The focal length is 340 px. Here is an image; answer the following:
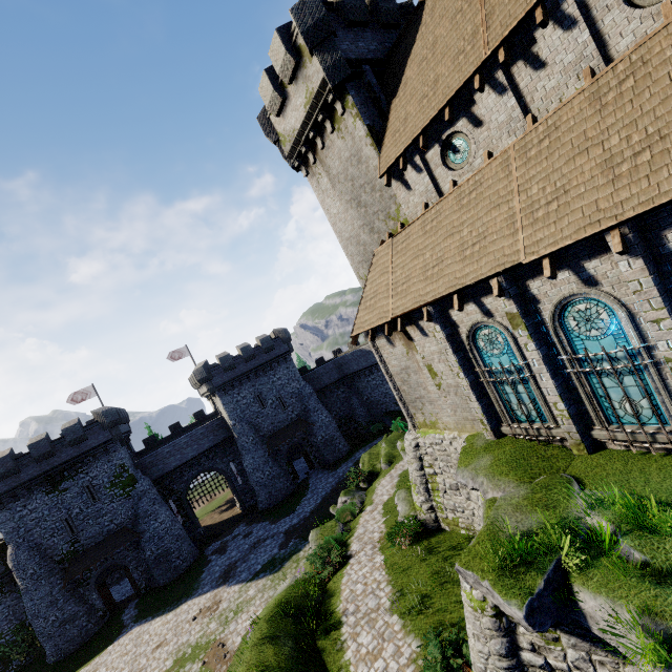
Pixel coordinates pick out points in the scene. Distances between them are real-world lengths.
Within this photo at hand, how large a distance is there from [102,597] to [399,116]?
43.4m

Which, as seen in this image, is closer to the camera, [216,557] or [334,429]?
[216,557]

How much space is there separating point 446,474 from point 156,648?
23.3 metres

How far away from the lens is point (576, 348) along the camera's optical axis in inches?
365

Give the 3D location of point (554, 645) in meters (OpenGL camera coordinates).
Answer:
(4.76, -6.73, -7.31)

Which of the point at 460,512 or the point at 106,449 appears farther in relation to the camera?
the point at 106,449

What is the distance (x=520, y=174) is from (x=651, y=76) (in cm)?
295

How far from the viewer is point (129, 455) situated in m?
35.3

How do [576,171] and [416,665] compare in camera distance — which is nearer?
[576,171]

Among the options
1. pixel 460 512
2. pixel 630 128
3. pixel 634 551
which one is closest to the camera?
pixel 634 551

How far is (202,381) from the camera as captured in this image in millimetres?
36750

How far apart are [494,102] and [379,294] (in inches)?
309

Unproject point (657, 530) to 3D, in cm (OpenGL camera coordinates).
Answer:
(623, -377, -650)

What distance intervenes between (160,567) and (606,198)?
41.1m

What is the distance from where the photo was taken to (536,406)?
11.0 metres

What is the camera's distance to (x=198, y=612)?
936 inches

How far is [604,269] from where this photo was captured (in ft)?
26.2

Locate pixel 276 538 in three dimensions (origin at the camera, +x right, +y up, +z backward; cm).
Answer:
(-518, -1763, -2931)

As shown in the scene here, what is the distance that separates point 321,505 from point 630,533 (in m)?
28.0

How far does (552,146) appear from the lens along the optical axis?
28.3 feet

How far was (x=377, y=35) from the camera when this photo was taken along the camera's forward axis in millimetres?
16531

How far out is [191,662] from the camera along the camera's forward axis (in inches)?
773

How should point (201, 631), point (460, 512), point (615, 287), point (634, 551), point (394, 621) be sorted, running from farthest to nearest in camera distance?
point (201, 631), point (460, 512), point (394, 621), point (615, 287), point (634, 551)
